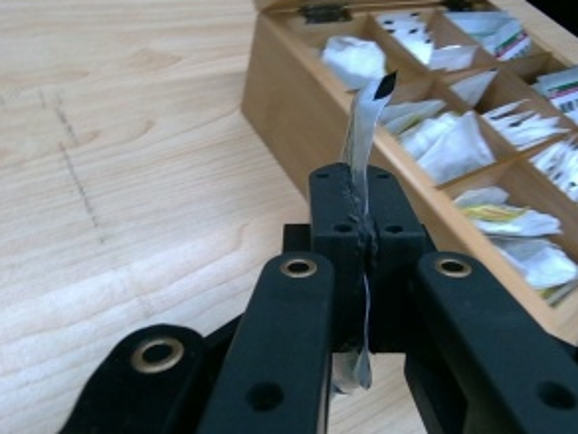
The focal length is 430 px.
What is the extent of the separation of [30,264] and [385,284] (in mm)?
186

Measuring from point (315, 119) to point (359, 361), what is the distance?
6.55 inches

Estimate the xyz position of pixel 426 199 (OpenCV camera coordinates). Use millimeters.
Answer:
(61, -8, 185)

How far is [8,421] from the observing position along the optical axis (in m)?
0.170

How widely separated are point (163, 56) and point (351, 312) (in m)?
0.296

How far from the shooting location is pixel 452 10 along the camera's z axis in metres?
0.324

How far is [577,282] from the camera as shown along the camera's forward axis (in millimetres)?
191

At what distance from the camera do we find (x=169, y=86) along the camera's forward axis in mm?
307

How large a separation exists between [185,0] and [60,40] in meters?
0.118

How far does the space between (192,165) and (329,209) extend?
18.5 centimetres

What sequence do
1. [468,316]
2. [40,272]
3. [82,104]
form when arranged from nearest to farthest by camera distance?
1. [468,316]
2. [40,272]
3. [82,104]

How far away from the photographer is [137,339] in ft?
0.210

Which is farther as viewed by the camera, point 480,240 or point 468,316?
point 480,240

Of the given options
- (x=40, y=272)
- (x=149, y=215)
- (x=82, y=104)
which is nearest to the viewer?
(x=40, y=272)

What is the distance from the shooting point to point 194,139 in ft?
0.918

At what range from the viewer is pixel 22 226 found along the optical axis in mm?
219

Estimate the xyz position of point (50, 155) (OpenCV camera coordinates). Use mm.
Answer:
(-133, -34, 249)

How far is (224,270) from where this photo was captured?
227mm

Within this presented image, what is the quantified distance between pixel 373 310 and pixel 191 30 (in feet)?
1.086

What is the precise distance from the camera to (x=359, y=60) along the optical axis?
0.265 meters

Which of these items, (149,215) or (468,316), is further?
(149,215)

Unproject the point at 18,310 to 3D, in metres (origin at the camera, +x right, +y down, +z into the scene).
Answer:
(-0.117, 0.040, 0.195)
